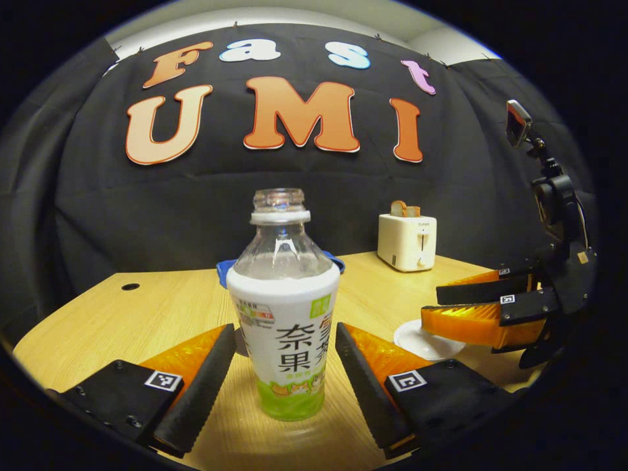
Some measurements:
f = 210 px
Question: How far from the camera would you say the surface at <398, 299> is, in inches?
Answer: 14.2 inches

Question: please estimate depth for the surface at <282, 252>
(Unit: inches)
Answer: 3.9 inches

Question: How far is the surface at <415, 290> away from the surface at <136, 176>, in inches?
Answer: 30.7 inches

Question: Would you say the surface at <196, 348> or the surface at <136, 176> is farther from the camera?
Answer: the surface at <136, 176>

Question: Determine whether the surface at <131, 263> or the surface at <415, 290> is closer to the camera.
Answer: the surface at <415, 290>

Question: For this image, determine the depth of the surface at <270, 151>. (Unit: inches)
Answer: 19.7 inches

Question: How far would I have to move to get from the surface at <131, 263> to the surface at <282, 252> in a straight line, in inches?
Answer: 26.0 inches

